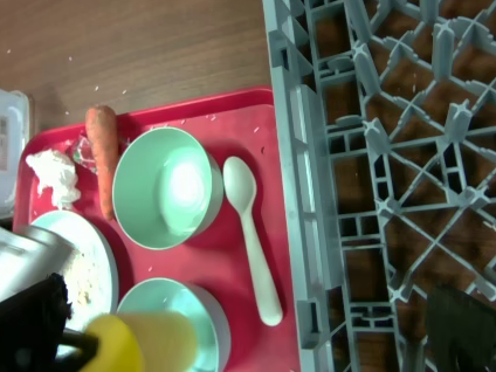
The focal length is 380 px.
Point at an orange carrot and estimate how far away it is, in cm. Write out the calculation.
Location: (101, 115)
Edges: (99, 105), (108, 219)
Size in the image = √((108 - 99)² + (219 - 105)²) = 114 px
Physical size ≈ 12.9 cm
Distance from the camera = focal length × physical size / size in the image = 380 × 12.9 / 114 = 43.0 cm
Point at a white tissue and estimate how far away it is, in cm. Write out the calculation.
Location: (52, 165)
Edges: (45, 151), (68, 209)
Size in the image = √((68 - 45)² + (209 - 151)²) = 62 px
Physical size ≈ 7.5 cm
Distance from the camera = focal length × physical size / size in the image = 380 × 7.5 / 62 = 46.0 cm
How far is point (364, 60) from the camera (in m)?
0.27
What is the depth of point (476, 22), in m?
0.28
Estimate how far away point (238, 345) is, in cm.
35.2
